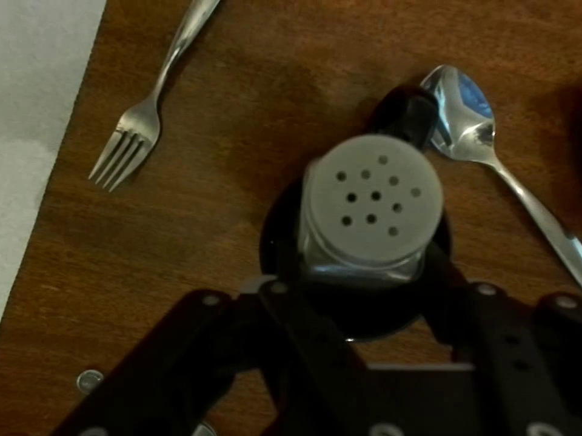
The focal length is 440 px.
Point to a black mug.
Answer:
(276, 239)

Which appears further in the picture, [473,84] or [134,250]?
[134,250]

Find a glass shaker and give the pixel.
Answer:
(374, 187)

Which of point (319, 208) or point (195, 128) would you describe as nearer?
point (319, 208)

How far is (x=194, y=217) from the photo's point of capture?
0.28 metres

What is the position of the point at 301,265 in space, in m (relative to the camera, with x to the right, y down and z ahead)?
(0.003, 0.016, 0.146)

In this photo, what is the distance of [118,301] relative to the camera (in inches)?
11.33

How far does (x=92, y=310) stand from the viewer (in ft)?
0.94

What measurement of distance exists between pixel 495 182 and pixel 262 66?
0.16 meters

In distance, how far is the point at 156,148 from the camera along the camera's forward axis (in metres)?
0.27

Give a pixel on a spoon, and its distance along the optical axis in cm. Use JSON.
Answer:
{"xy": [467, 124], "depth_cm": 25.7}

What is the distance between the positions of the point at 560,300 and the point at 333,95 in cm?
18.0

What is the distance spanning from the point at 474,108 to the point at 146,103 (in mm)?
189

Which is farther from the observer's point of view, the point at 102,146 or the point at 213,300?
the point at 102,146

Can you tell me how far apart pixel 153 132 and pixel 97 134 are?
0.04 metres

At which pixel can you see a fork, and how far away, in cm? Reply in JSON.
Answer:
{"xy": [142, 124], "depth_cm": 26.3}

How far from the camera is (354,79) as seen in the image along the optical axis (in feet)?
0.87

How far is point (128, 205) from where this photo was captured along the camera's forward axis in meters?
0.28

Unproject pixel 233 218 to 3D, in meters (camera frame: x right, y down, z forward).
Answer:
(-0.036, 0.000, 0.280)

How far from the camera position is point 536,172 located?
0.923ft

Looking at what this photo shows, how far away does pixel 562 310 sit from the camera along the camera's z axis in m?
0.12
